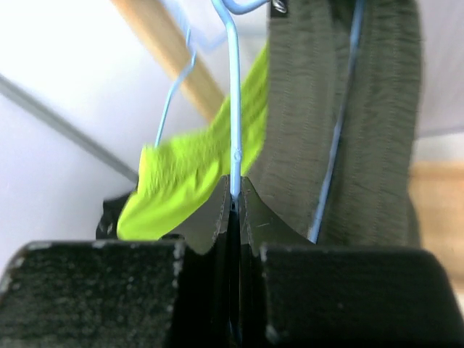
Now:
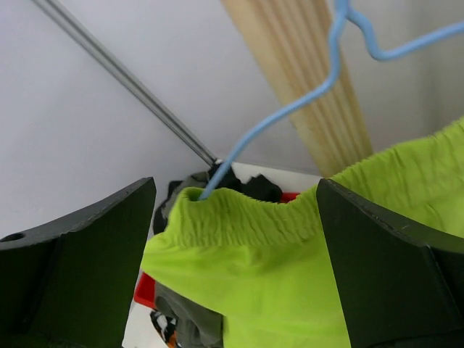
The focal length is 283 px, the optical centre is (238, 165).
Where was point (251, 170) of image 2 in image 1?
hidden
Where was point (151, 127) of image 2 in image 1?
[75, 152]
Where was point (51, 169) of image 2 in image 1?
out of view
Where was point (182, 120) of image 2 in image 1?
[104, 142]
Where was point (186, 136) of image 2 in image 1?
[110, 156]
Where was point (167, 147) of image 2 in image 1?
[93, 168]
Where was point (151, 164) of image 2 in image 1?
[81, 185]
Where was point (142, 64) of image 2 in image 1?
[62, 95]
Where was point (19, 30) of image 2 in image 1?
out of view
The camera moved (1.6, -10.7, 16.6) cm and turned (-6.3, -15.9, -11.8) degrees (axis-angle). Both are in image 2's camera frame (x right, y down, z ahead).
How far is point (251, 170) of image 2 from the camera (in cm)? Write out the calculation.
In image 1: hidden, so can't triangulate
Depth by eye: about 73.0 cm
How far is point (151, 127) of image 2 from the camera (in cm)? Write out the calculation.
In image 1: (75, 152)
Lens distortion: small
Without the rotation = (75, 152) rotated by (6.3, 15.9, 11.8) degrees = (173, 101)
Shift in y = 101 - 127 = -26 px
Pixels from centre = 101 - 165 = -64 px
Depth = (focal length * move down - pixels from centre * move ahead) / shift = (283 * (-10.7) - (-64) * 16.6) / (-26) = (-3028.1 - (-1062.4)) / (-26) = -1965.7 / (-26) = 75.6 cm
